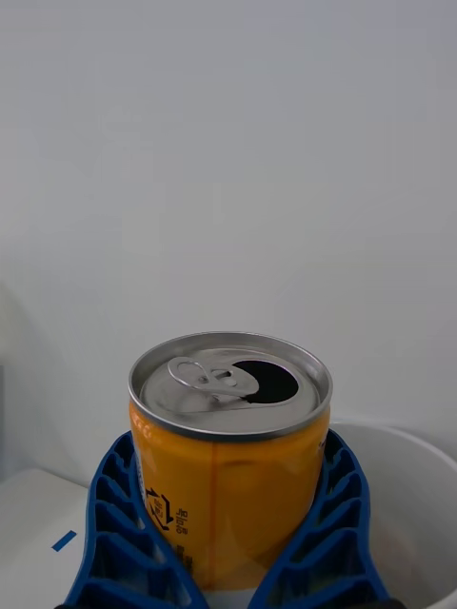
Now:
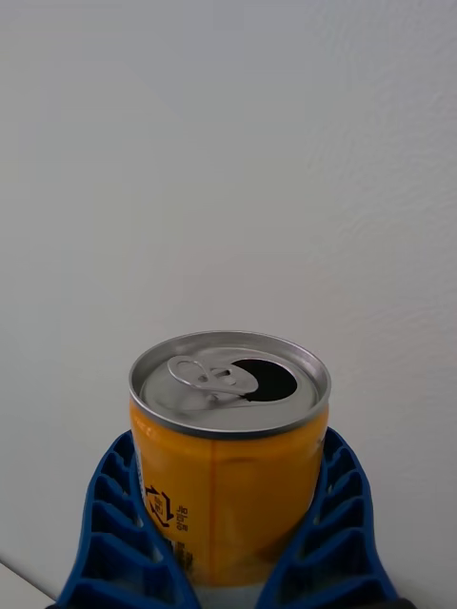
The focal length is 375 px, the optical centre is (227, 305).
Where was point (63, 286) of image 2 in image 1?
[195, 282]
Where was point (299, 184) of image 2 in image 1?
[336, 207]
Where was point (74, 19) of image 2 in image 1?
[206, 135]
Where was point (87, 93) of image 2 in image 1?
[213, 171]
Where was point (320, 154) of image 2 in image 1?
[345, 192]
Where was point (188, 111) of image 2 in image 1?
[274, 177]
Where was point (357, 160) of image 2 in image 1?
[364, 193]
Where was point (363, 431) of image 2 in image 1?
[385, 333]
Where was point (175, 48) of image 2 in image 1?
[265, 147]
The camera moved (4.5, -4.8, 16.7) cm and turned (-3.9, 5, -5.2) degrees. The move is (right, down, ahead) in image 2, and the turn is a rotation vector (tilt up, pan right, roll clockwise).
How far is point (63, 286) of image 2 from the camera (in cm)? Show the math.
Match in image 1: (195, 282)
Lens distortion: small
Corrected for the turn = (195, 282) rotated by (3.9, -5, 5.2) degrees = (165, 251)
Shift in x = 165 - 63 = 102 px
Pixels from centre = 165 - 227 = -62 px
Depth = (focal length × move right - pixels from centre × move ahead) / shift = (375 × 4.5 - (-62) × 16.7) / 102 = (1687.5 - (-1035.4)) / 102 = 2722.9 / 102 = 26.7 cm
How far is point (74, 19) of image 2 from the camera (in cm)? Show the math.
Match in image 1: (206, 135)
Lens distortion: small
Corrected for the turn = (206, 135) rotated by (3.9, -5, 5.2) degrees = (189, 99)
Shift in x = 189 - 74 = 115 px
Pixels from centre = 189 - 227 = -38 px
Depth = (focal length × move right - pixels from centre × move ahead) / shift = (375 × 4.5 - (-38) × 16.7) / 115 = (1687.5 - (-634.6)) / 115 = 2322.1 / 115 = 20.2 cm
